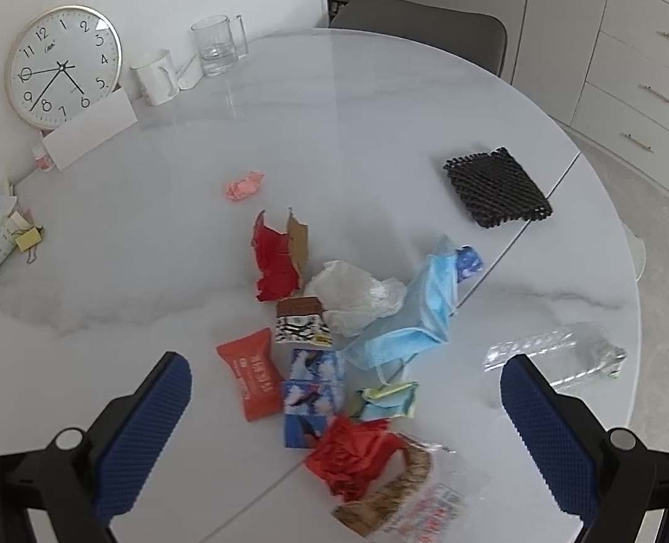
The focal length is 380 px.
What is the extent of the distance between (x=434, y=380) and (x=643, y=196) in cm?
186.2

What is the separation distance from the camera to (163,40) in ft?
2.15

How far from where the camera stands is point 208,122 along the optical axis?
609 mm

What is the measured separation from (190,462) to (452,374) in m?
0.26

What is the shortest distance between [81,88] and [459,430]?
80.7cm

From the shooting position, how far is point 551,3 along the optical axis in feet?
4.14

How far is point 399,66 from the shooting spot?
674 mm

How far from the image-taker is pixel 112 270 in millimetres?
439

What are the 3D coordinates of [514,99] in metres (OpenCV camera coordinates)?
(0.327, -0.313, 0.593)

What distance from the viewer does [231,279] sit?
0.42 m

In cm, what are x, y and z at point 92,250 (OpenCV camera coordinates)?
(-34.1, -2.6, 46.2)

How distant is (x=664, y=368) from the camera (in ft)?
3.18

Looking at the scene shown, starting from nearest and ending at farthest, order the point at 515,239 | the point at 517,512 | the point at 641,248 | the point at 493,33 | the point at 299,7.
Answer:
the point at 517,512
the point at 515,239
the point at 493,33
the point at 641,248
the point at 299,7

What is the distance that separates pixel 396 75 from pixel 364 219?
1.241ft

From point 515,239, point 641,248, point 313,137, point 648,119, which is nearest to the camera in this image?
point 515,239

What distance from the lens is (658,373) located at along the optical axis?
963 mm

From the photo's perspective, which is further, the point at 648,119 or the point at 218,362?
the point at 648,119

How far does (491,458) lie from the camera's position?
0.949ft

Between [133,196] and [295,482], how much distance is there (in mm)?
456

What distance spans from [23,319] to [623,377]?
29.44 inches

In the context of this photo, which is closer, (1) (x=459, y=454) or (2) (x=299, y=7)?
(1) (x=459, y=454)

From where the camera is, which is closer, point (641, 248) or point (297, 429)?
point (297, 429)

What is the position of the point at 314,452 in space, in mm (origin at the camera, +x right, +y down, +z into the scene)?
(-16, 139, 272)
